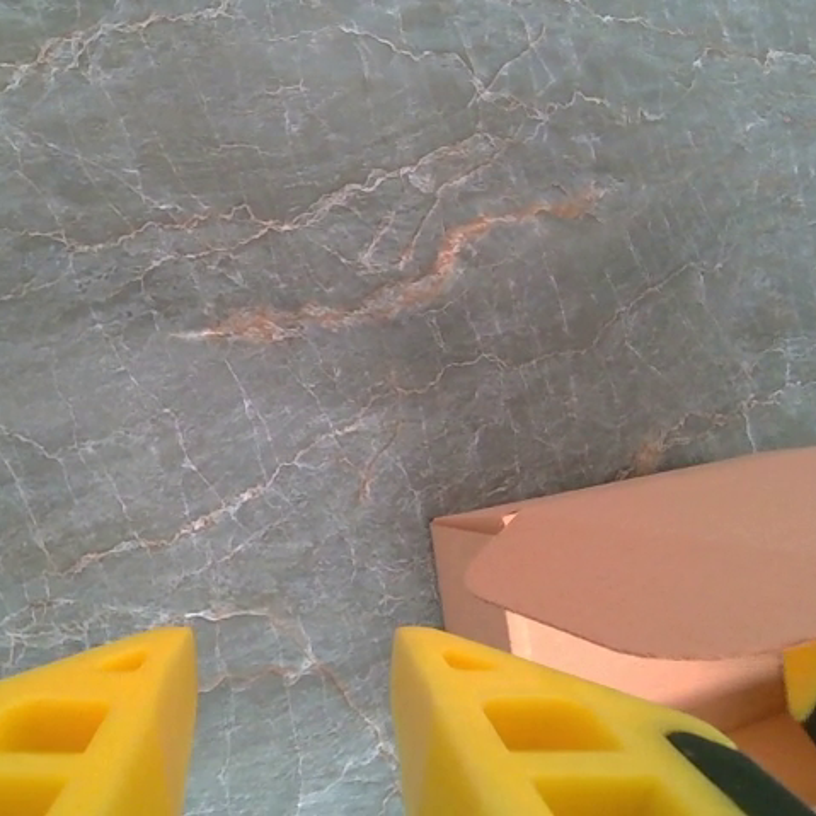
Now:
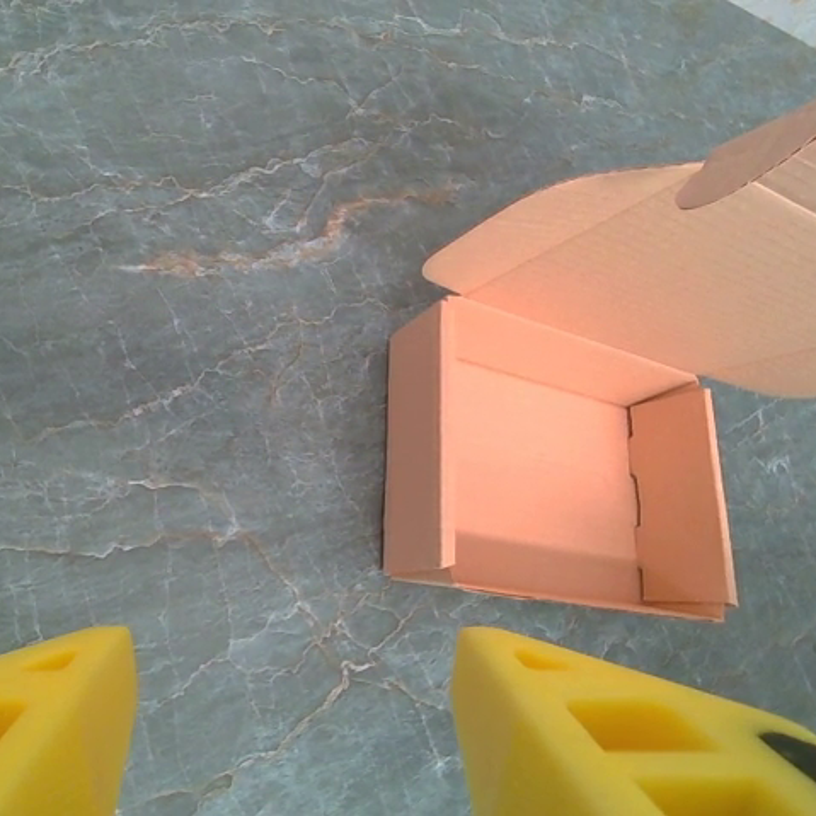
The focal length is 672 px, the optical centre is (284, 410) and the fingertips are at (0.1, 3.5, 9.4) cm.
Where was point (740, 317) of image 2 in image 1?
out of view
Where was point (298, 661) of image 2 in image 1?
[377, 812]
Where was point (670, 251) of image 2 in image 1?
out of view
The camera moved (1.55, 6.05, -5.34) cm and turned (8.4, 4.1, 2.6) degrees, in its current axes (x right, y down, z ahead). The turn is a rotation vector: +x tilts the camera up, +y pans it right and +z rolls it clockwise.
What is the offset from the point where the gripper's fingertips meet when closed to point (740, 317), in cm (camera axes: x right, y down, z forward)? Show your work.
Same point in image 1: out of view, so can't triangulate
Estimated depth ≈ 24.7 cm
Right of the camera = (x − centre x) × depth / focal length = (740 − 284) × 24.7 / 672 = 16.8 cm
Down from the camera = (y − centre y) × depth / focal length = (317 − 410) × 24.7 / 672 = -3.4 cm
Offset = (right, down, depth) − fingertips = (16.8, -3.4, 24.7) − (0.1, 3.5, 9.4) = (16.7, -6.9, 15.3) cm
Would the fingertips close on that exact spot? no
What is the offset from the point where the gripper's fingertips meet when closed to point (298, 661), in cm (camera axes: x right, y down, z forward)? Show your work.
Same point in image 1: (377, 812)
Lens distortion: small
With the camera's turn undone = (377, 812) rotated by (-8.4, -4.1, -2.6) degrees = (358, 951)
Disparity in y = 951 − 661 = 290 px
Pixels from centre = 951 − 410 = 541 px
Depth = (focal length × move down − pixels from centre × move ahead) / disparity = (672 × 6.05 − 541 × (-5.34)) / 290 = (4065.6 − (-2888.94)) / 290 = 6954.54 / 290 = 24.0 cm
Right of the camera = (x − centre x) × depth / focal length = (298 − 284) × 24.0 / 672 = 0.5 cm
Down from the camera = (y − centre y) × depth / focal length = (661 − 410) × 24.0 / 672 = 9.0 cm
Offset = (right, down, depth) − fingertips = (0.5, 9.0, 24.0) − (0.1, 3.5, 9.4) = (0.4, 5.5, 14.6) cm
Would the fingertips close on that exact spot? no
